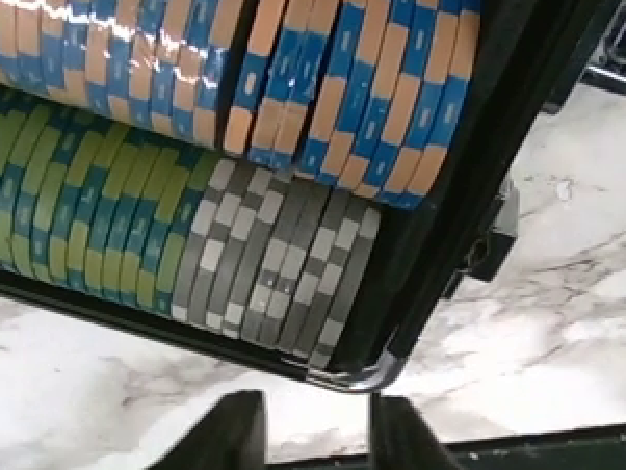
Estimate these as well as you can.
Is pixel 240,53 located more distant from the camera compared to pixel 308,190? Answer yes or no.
no
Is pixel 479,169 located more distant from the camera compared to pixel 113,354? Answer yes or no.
no
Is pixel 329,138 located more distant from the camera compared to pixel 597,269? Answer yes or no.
no
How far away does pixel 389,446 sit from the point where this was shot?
Somewhere near 4.3 inches.
